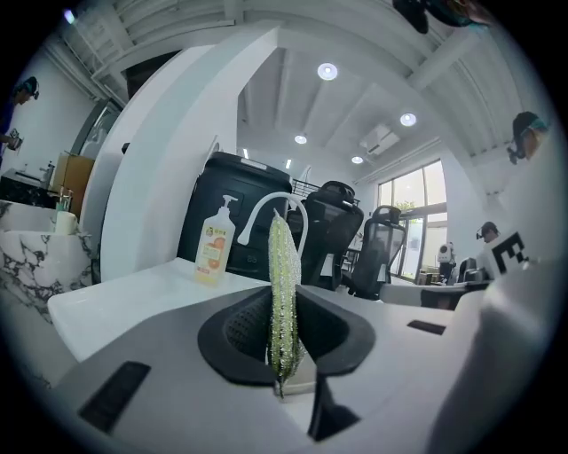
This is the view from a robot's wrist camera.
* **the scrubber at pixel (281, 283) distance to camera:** 9.4 cm.
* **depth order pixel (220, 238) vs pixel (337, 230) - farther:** Pixel (337, 230).
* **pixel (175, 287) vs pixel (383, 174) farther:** Pixel (383, 174).
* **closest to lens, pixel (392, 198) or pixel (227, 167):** Pixel (227, 167).
